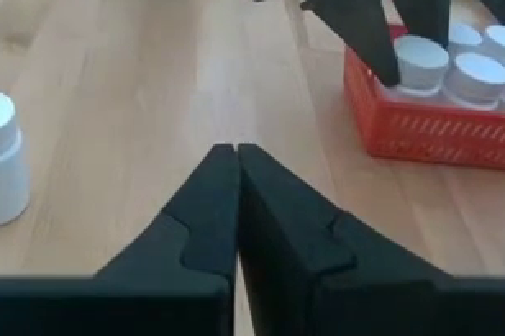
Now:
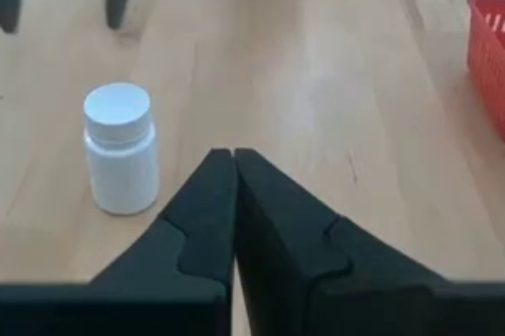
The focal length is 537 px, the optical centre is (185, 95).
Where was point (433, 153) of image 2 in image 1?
[303, 166]
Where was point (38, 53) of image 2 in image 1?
out of view
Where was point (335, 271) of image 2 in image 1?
on the gripper
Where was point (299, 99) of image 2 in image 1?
[182, 111]
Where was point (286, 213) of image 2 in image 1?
on the gripper
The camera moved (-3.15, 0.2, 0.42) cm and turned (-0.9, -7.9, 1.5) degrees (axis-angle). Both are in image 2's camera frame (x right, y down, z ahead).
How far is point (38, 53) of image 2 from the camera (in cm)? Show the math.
Same point in image 1: out of view, so can't triangulate
Estimated depth ≈ 45.3 cm
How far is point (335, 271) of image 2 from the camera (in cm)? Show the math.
Same point in image 1: it moves with the camera, so can't triangulate
Estimated depth ≈ 5.9 cm
